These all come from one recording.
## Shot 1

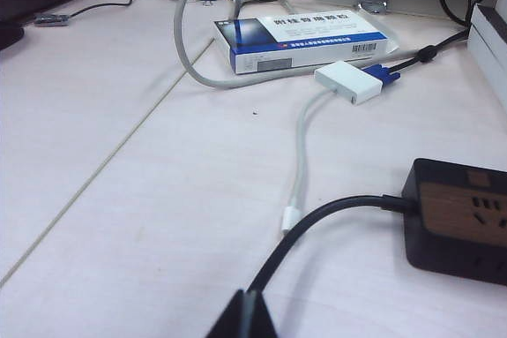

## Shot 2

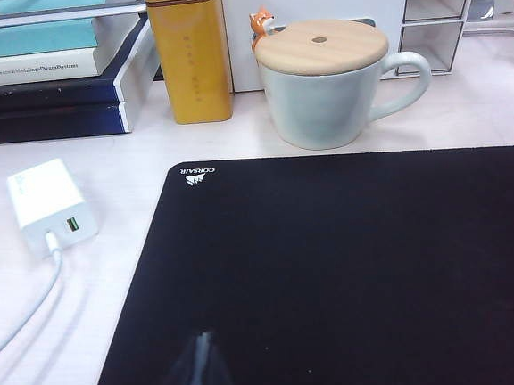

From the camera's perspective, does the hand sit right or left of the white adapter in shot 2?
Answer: right
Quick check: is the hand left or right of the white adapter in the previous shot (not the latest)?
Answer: left
